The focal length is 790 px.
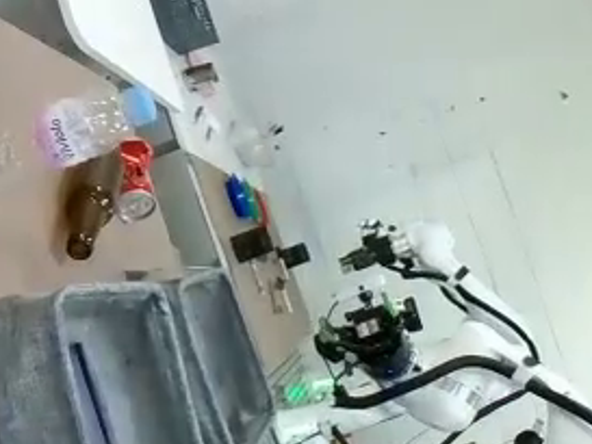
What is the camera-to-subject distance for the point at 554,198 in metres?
3.42

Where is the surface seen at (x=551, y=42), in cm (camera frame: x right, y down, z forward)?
(116.7, -85.2, 345.5)

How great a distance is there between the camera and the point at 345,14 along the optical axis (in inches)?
139.40

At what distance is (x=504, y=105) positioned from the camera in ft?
11.35

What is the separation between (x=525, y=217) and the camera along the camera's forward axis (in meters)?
3.43

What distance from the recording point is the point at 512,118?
11.329ft

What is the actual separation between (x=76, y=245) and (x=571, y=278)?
118.93 inches

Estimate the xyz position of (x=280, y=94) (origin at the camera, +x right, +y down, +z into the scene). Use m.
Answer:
(-0.070, -0.582, 3.545)

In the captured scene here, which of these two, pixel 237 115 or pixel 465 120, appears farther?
pixel 465 120

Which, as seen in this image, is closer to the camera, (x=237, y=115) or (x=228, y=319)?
(x=228, y=319)

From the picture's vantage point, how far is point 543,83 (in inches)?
135.80

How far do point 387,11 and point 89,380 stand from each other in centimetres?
310.0

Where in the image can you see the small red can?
(135, 180)

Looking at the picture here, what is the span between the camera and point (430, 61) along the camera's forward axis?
11.475 feet

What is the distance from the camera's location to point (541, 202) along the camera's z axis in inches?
134.80

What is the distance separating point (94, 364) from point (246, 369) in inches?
16.12

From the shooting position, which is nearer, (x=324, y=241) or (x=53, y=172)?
(x=53, y=172)

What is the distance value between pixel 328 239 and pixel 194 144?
1508mm
